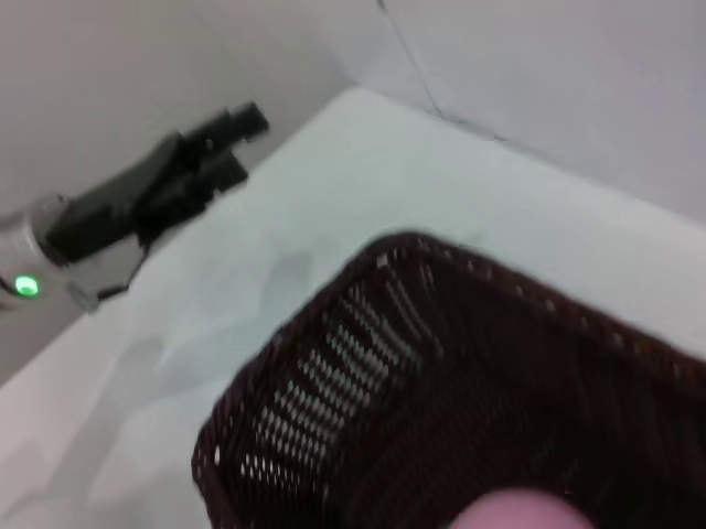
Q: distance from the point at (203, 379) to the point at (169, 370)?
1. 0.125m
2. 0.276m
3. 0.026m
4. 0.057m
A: 4
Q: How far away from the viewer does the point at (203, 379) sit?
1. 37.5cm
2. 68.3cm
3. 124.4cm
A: 2
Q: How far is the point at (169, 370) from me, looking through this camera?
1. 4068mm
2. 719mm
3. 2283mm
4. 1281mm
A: 2
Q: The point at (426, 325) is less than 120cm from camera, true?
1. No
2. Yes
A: 2
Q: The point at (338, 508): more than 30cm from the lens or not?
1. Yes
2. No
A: 1
